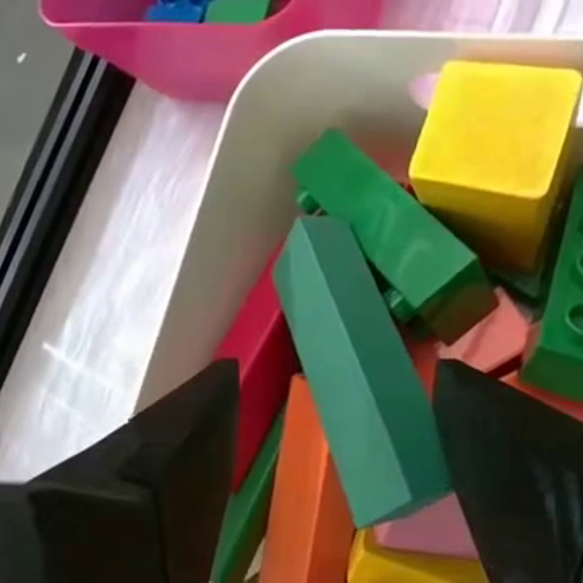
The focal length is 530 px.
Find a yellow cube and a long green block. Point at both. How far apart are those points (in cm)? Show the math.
Yellow cube: at (489, 159), depth ~ 11.4 cm
Long green block: at (360, 371), depth ~ 11.5 cm
Difference across the image ~ 5.4 cm
Depth difference = 11.5 - 11.4 = 0.1 cm
Distance = sqrt(difference across the image**2 + depth difference**2) = sqrt(5.4**2 + 0.1**2) = 5.4 cm
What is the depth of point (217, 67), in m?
0.21
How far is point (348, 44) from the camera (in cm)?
13.3
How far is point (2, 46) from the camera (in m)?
1.81
